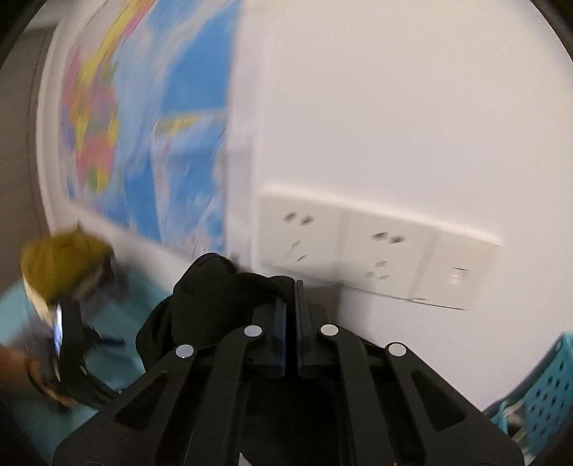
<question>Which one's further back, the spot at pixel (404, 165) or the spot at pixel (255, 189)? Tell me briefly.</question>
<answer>It would be the spot at pixel (255, 189).</answer>
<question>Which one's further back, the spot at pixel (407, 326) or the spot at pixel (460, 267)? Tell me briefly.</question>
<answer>It would be the spot at pixel (407, 326).</answer>
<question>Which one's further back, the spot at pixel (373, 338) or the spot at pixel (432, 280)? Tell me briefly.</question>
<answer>It would be the spot at pixel (373, 338).</answer>
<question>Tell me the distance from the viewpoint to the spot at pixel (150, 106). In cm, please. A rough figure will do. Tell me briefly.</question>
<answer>The spot at pixel (150, 106) sits about 21 cm away.</answer>
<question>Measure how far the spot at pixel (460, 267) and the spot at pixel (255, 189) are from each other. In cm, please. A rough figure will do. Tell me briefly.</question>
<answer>Estimated: 21 cm.</answer>
